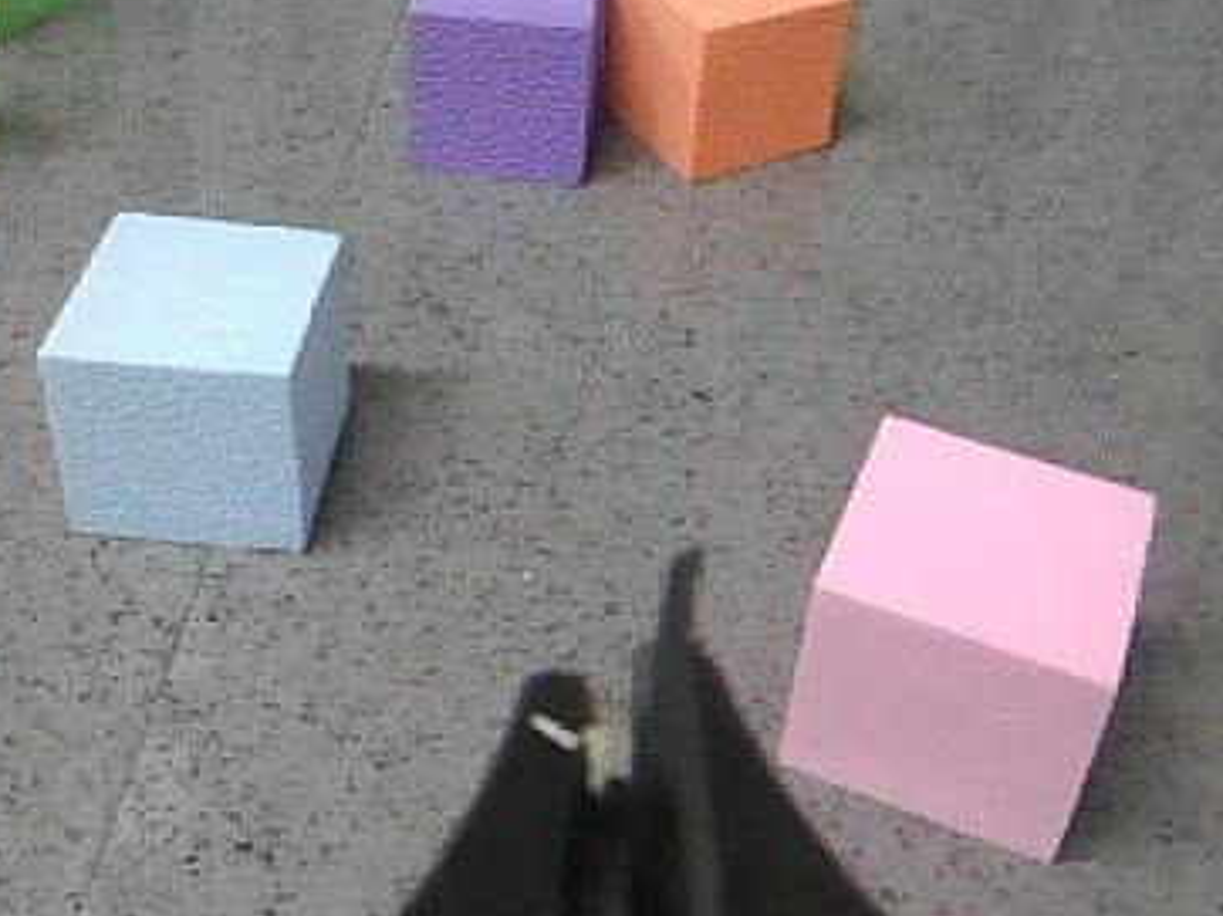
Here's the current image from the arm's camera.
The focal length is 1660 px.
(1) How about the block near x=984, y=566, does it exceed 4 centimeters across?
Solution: Yes
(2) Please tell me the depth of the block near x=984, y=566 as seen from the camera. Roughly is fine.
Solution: Around 35 centimeters.
